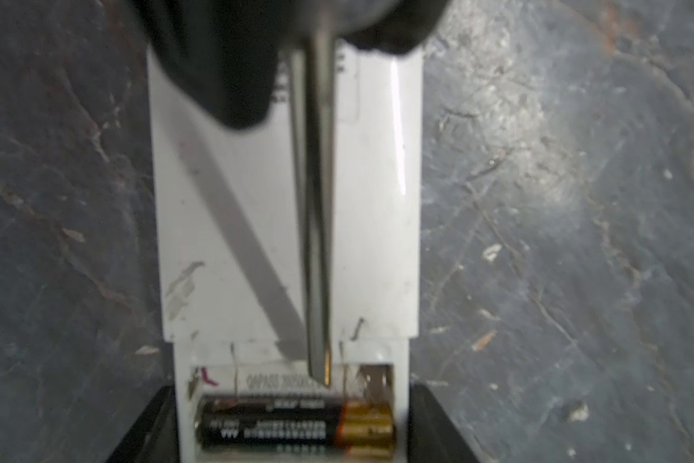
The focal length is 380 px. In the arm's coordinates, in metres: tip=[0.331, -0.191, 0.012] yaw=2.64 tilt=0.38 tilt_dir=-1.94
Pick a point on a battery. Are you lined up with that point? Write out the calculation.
Battery: at (303, 426)
Going straight down, the gripper lands at: (290, 412)
Error right in the picture ≈ 0.004 m
Error up in the picture ≈ 0.001 m
Picture right, in the arm's axes = (cos(yaw), sin(yaw)) = (cos(2.64), sin(2.64)) = (-0.877, 0.481)
Picture up, in the arm's axes = (-sin(yaw), cos(yaw)) = (-0.481, -0.877)
Move = error right · picture right + error up · picture up = 0.004 · (-0.877, 0.481) + 0.001 · (-0.481, -0.877) = (-0.004, 0.001) m
New position = tip + move = (0.331, -0.191) + (-0.004, 0.001) = (0.327, -0.190) m
Length of the move = √((-0.004)² + 0.001²) = 0.004 m
Lined up (within 0.02 m)? 0.004 < 0.02, so yes
